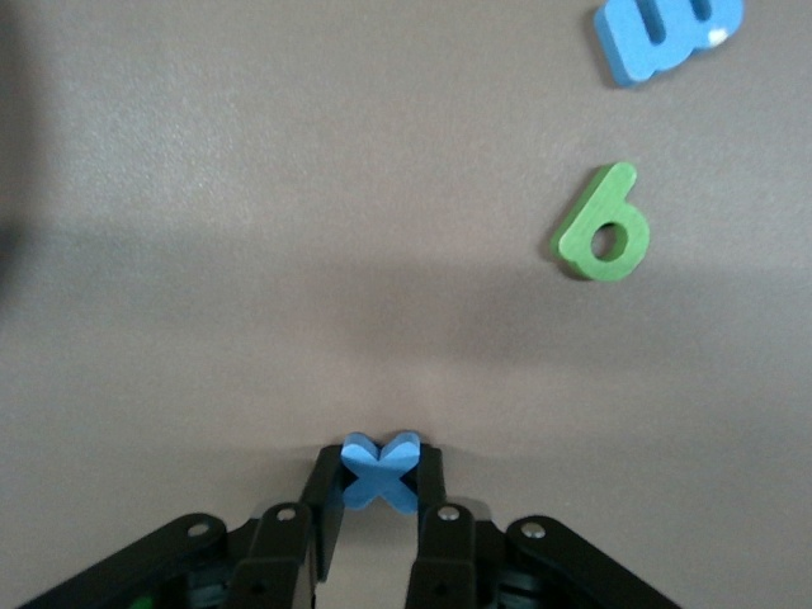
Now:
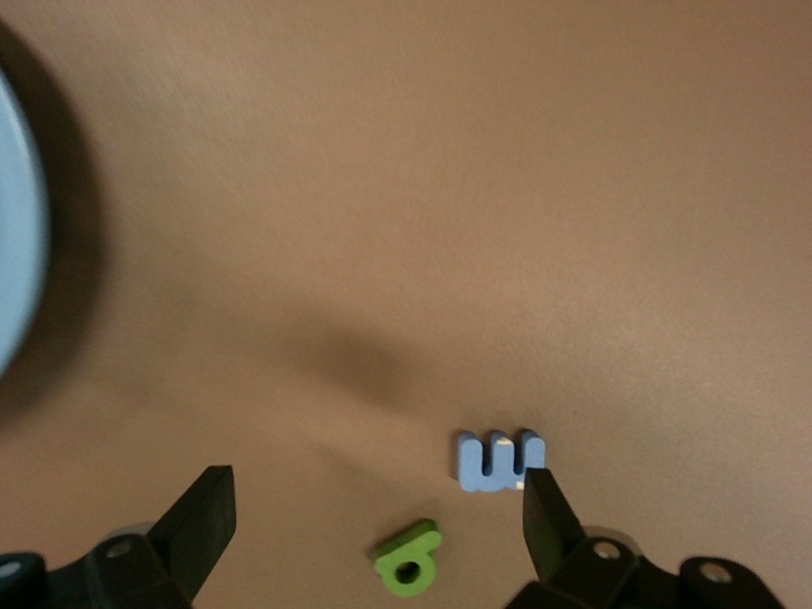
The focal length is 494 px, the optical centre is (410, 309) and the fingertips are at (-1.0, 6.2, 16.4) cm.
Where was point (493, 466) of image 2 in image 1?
[664, 25]
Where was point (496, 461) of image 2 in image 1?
[665, 14]
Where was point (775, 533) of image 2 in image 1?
out of view
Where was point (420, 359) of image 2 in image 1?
out of view
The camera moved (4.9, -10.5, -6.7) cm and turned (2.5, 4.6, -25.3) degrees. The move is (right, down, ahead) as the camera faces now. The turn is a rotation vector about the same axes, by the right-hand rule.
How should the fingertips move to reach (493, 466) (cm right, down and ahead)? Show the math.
Match in image 1: (664, 25)
Lens distortion: small
With the camera's turn undone = (664, 25) rotated by (-2.5, -4.6, 25.3) degrees = (698, 182)
Disparity in y = 182 - 466 = -284 px
Pixels from centre = 182 - 309 = -127 px
Depth = (focal length * move down - pixels from centre * move ahead) / disparity = (494 * (-10.5) - (-127) * (-6.7)) / (-284) = (-5187 - 850.9) / (-284) = -6037.9 / (-284) = 21.3 cm
Right of the camera = (x - centre x) * depth / focal length = (493 - 410) * 21.3 / 494 = 3.6 cm
Down from the camera = (y - centre y) * depth / focal length = (466 - 309) * 21.3 / 494 = 6.8 cm
Offset = (right, down, depth) - fingertips = (3.6, 6.8, 21.3) - (-1.0, 6.2, 16.4) = (4.6, 0.6, 4.9) cm
Would the fingertips close on that exact spot? no
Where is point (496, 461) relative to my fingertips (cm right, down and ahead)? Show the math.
Match in image 1: (665, 14)
Lens distortion: small
With the camera's turn undone = (665, 14) rotated by (-2.5, -4.6, 25.3) degrees = (703, 173)
Disparity in y = 173 - 461 = -288 px
Pixels from centre = 173 - 309 = -136 px
Depth = (focal length * move down - pixels from centre * move ahead) / disparity = (494 * (-10.5) - (-136) * (-6.7)) / (-288) = (-5187 - 911.2) / (-288) = -6098.2 / (-288) = 21.2 cm
Right of the camera = (x - centre x) * depth / focal length = (496 - 410) * 21.2 / 494 = 3.7 cm
Down from the camera = (y - centre y) * depth / focal length = (461 - 309) * 21.2 / 494 = 6.5 cm
Offset = (right, down, depth) - fingertips = (3.7, 6.5, 21.2) - (-1.0, 6.2, 16.4) = (4.7, 0.3, 4.8) cm
Would the fingertips close on that exact spot? no
